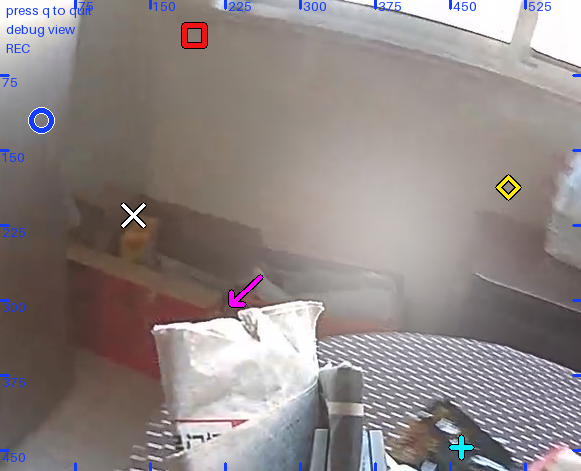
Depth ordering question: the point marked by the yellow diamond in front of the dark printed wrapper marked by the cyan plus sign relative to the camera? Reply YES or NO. NO
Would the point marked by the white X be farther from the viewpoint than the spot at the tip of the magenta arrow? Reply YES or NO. YES
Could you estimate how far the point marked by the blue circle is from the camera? roughly 0.99 meters
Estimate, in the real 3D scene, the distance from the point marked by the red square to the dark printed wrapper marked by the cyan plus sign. roughly 1.22 meters
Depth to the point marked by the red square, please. roughly 1.32 meters
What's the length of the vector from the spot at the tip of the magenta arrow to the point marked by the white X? roughly 0.42 meters
